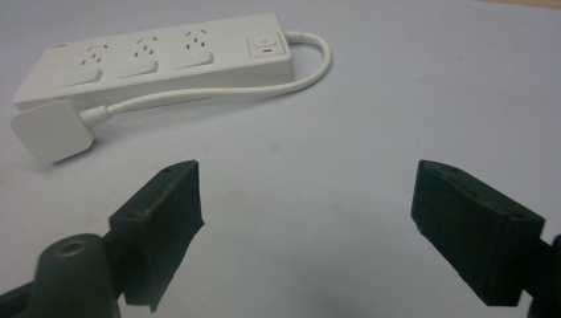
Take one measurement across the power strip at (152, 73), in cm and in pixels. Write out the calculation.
Physical size ≈ 22.2 cm
Edges: (18, 114), (297, 31)
Apparent size = √((297 − 18)² + (114 − 31)²) = 291 px
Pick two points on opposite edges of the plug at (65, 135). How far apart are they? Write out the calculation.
Physical size ≈ 3.6 cm
Edges: (54, 102), (72, 154)
Apparent size = √((72 − 54)² + (154 − 102)²) = 55 px
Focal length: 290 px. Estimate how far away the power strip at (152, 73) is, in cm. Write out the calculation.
Distance = focal length × physical size / apparent size = 290 × 22.2 / 291 = 22.1 cm
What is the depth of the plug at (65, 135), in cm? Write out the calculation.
Distance = focal length × physical size / apparent size = 290 × 3.6 / 55 = 19.0 cm
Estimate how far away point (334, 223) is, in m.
0.158
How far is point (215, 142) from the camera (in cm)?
20.4
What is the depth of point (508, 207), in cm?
6.7
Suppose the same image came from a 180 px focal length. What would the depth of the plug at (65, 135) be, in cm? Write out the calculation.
Distance = focal length × physical size / apparent size = 180 × 3.6 / 55 = 11.8 cm
